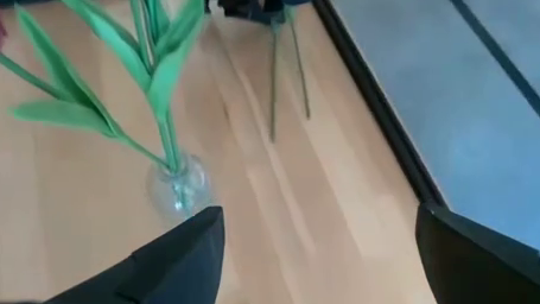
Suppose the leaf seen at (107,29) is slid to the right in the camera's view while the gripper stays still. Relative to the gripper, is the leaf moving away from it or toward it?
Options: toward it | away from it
toward it
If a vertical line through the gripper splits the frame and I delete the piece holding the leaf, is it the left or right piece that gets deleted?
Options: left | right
left
